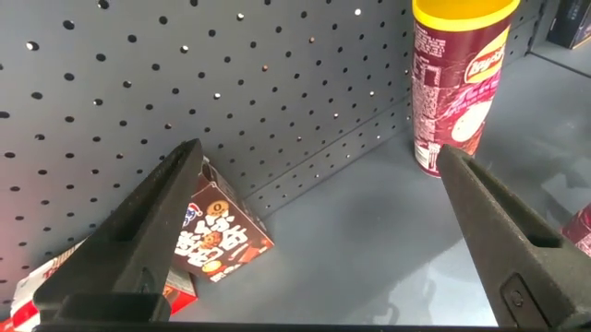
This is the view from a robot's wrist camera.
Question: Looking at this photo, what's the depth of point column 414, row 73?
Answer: That's 27.6cm.

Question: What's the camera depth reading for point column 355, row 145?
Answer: 39.6cm.

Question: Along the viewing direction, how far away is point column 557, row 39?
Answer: About 44.1cm from the camera.

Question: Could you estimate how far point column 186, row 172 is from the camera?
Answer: Point column 186, row 172 sits about 11.0cm away.

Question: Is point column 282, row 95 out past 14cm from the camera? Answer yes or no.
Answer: Yes

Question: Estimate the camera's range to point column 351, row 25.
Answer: 28.6cm or so.

